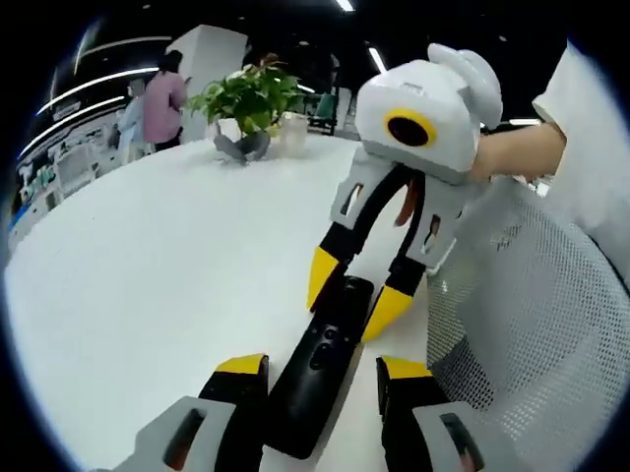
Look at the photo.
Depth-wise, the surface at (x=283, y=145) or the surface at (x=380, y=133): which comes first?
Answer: The surface at (x=380, y=133)
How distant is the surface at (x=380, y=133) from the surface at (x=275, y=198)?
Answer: About 0.27 metres
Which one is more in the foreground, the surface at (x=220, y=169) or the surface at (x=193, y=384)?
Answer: The surface at (x=193, y=384)
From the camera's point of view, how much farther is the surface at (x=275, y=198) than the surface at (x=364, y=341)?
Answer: About 0.19 metres
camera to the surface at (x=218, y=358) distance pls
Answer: About 0.12 metres
